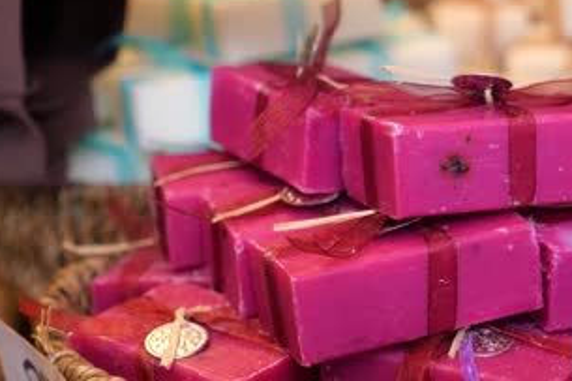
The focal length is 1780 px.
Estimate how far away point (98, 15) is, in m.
0.73
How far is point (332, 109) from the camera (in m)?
0.54
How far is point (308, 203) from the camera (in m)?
0.54
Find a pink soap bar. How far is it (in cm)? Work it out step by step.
Position in the image: (396, 284)
Opposite edges: (261, 310), (535, 261)
Size in the image = sqrt((535 - 261)**2 + (310 - 261)**2) = 278 px
Actual size ~ 7.9 cm
Distance = focal length * actual size / size in the image = 1780 * 7.9 / 278 = 50.6 cm
